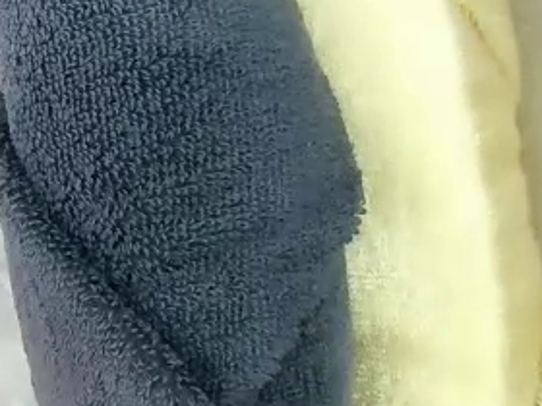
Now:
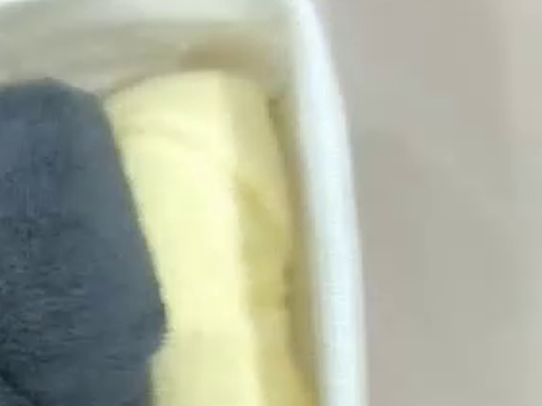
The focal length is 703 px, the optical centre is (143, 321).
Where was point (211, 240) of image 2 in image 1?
[427, 78]
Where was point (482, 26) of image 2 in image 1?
out of view
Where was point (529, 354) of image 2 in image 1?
out of view
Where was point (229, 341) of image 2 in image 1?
[456, 213]
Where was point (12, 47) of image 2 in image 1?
out of view
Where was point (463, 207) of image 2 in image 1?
out of view
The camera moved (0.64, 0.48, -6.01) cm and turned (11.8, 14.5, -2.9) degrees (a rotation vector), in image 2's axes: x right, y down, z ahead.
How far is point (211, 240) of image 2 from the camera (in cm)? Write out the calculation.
Match in image 1: (427, 78)
Lens distortion: too large to triangulate
Estimated depth ≈ 24.2 cm
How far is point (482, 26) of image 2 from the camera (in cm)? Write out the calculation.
Match in image 1: out of view, so can't triangulate
Estimated depth ≈ 27.2 cm
